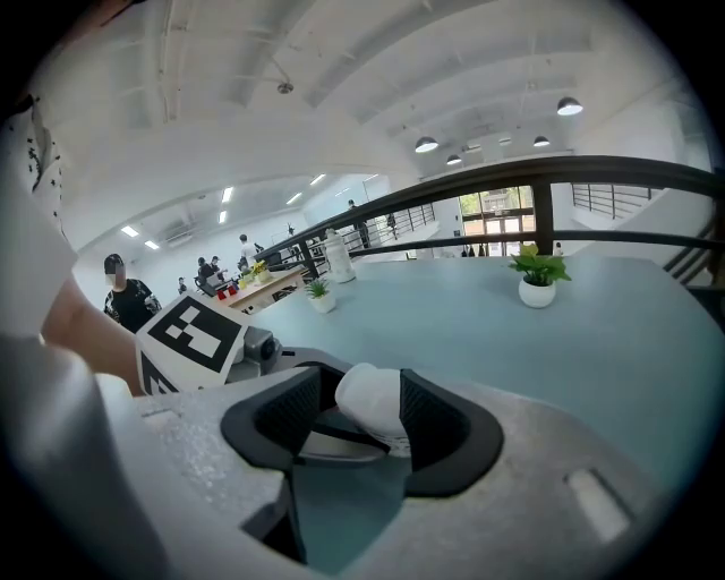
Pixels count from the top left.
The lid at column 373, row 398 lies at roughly 11 cm from the camera.
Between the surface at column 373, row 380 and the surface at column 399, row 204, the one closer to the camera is the surface at column 373, row 380.
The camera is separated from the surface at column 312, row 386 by 9 cm.
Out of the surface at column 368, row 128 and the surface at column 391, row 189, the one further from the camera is the surface at column 391, row 189.
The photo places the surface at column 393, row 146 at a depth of 434 cm.
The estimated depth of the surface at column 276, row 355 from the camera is 15 cm.
